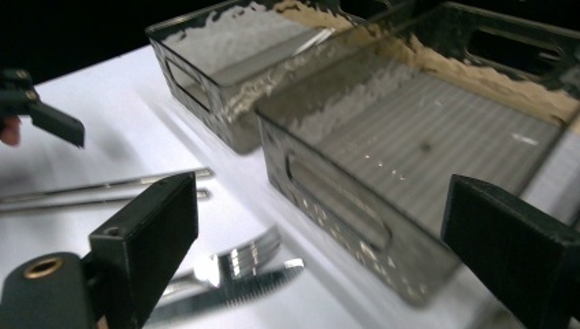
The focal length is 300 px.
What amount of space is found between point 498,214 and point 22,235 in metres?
0.313

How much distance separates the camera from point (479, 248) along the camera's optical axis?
79 mm

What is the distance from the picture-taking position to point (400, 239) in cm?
15.1

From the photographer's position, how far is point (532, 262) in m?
0.064

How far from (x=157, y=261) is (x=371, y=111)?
27.9 centimetres

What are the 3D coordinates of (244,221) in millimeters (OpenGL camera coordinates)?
(-35, -44, -231)

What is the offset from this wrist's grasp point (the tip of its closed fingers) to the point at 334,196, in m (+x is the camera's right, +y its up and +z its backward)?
(0.022, -0.016, -0.095)

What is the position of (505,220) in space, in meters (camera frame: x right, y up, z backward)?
(0.052, -0.013, -0.071)

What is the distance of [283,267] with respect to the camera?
200mm

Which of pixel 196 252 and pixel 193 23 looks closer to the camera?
pixel 196 252

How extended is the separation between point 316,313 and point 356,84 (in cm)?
19.6

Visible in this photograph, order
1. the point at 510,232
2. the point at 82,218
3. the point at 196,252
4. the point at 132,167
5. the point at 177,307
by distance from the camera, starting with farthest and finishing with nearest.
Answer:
the point at 132,167 → the point at 82,218 → the point at 196,252 → the point at 177,307 → the point at 510,232

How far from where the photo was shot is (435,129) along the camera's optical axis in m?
0.287

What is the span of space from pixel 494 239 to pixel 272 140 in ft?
0.486

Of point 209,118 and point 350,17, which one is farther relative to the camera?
point 350,17

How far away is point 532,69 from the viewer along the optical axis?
283 mm

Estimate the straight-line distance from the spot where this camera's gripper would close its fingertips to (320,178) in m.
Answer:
0.075

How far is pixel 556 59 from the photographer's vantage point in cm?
26.8

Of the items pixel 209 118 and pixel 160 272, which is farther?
pixel 209 118

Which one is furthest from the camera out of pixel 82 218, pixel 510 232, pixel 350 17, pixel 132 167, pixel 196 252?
pixel 350 17

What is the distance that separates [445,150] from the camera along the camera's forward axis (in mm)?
267

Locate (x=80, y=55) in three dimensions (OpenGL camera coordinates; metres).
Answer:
(-0.372, 0.193, -0.523)

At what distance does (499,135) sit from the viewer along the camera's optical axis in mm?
277

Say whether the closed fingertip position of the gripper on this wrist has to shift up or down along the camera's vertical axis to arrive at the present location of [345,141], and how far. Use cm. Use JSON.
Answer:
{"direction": "up", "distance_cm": 2.8}

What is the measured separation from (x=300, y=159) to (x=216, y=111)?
11.0cm

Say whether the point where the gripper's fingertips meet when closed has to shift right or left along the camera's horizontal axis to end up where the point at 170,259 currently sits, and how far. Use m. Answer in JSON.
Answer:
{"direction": "left", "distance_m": 0.039}
